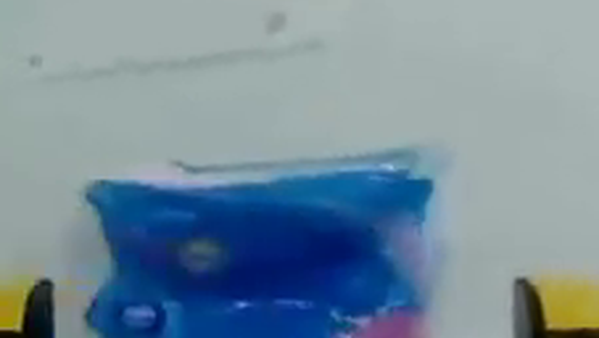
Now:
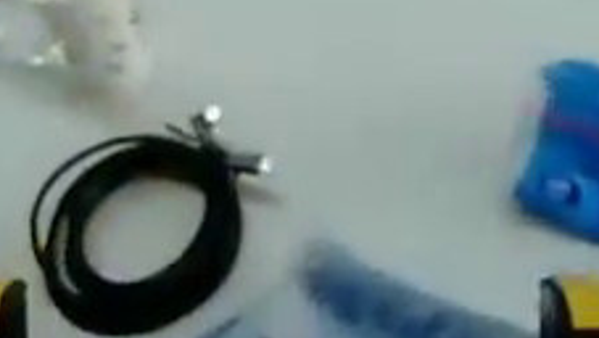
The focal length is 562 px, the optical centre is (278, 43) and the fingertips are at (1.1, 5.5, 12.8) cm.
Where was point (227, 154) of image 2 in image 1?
out of view
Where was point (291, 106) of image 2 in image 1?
out of view
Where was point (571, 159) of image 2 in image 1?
[151, 281]
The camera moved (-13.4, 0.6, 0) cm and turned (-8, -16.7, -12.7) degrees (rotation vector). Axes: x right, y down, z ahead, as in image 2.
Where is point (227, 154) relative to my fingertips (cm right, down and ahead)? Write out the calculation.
In image 1: out of view, so can't triangulate
Depth by eye ~ 26.9 cm
Right of the camera = (x - centre x) * depth / focal length = (227 - 278) * 26.9 / 562 = -2.4 cm
Down from the camera = (y - centre y) * depth / focal length = (154 - 43) * 26.9 / 562 = 5.3 cm
From the fingertips = (right, down, depth) - fingertips = (-2.4, 5.3, 26.9) - (1.1, 5.5, 12.8) = (-3.5, -0.2, 14.1) cm
Between the fingers? no
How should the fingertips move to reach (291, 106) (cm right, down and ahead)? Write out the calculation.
In image 1: out of view, so can't triangulate
Depth by eye ~ 31.5 cm
Right of the camera = (x - centre x) * depth / focal length = (291 - 278) * 31.5 / 562 = 0.7 cm
Down from the camera = (y - centre y) * depth / focal length = (106 - 43) * 31.5 / 562 = 3.5 cm
From the fingertips = (right, down, depth) - fingertips = (0.7, 3.5, 31.5) - (1.1, 5.5, 12.8) = (-0.4, -2.0, 18.7) cm
Between the fingers? no
